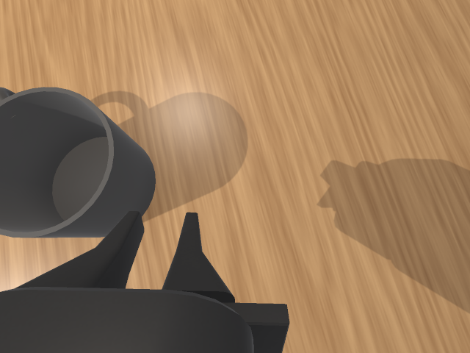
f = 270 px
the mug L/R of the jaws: Left
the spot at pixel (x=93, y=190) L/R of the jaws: Left
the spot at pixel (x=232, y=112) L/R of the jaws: Right
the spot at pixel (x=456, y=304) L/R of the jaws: Right
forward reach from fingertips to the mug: 0.115 metres
